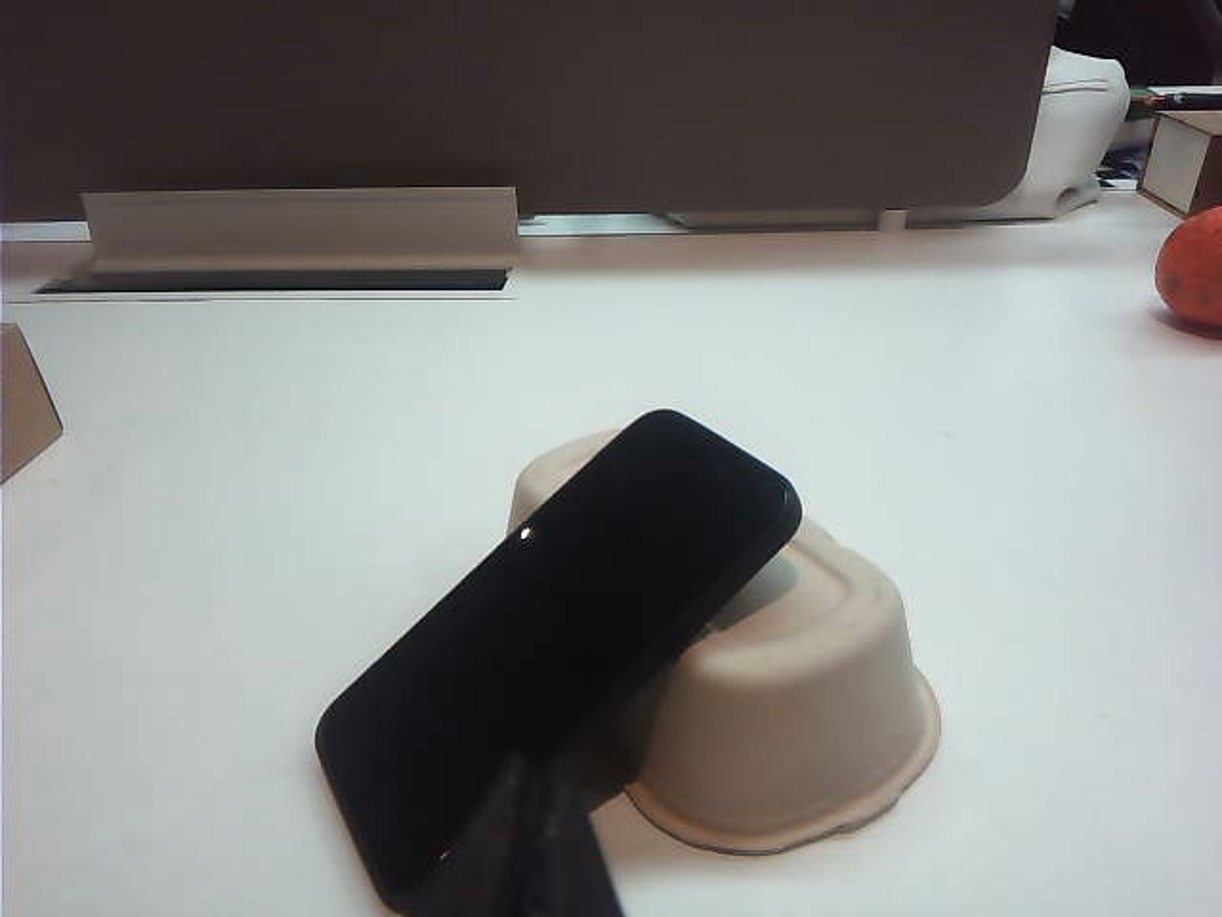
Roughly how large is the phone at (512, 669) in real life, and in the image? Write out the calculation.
True span ≈ 15.8 cm
Opposite edges: (348, 822), (745, 453)
Span in pixels = √((745 − 348)² + (822 − 453)²) = 542 px
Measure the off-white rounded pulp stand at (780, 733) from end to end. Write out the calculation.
True span ≈ 9.7 cm
Opposite edges: (681, 838), (902, 605)
Span in pixels = √((902 − 681)² + (838 − 605)²) = 321 px
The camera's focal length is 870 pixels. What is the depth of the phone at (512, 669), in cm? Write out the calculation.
Distance from the camera = focal length × true span / span in pixels = 870 × 15.8 / 542 = 25.4 cm
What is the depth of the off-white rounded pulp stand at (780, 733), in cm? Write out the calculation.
Distance from the camera = focal length × true span / span in pixels = 870 × 9.7 / 321 = 26.3 cm
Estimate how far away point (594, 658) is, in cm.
24.7
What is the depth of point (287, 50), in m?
0.70
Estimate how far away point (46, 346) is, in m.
0.60
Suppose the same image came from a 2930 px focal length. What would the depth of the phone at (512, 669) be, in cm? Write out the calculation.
Distance from the camera = focal length × true span / span in pixels = 2930 × 15.8 / 542 = 85.4 cm
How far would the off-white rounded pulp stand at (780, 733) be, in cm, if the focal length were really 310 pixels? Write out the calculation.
Distance from the camera = focal length × true span / span in pixels = 310 × 9.7 / 321 = 9.4 cm
